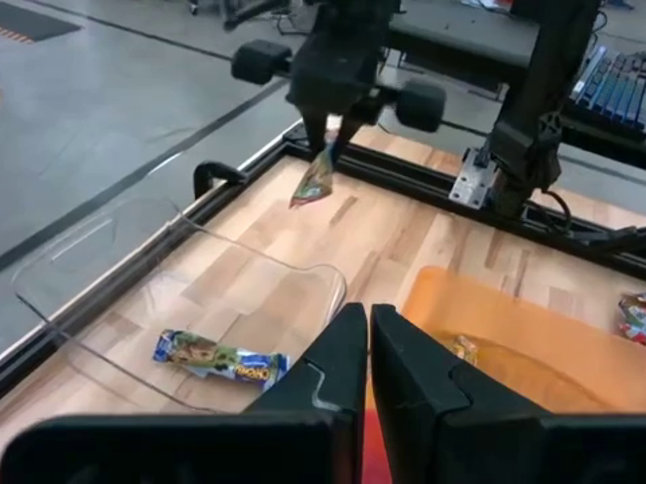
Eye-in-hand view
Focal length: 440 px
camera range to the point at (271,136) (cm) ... 252
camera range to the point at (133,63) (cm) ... 306
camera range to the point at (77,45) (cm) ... 321
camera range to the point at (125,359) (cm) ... 43
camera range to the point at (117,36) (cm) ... 340
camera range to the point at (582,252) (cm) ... 61
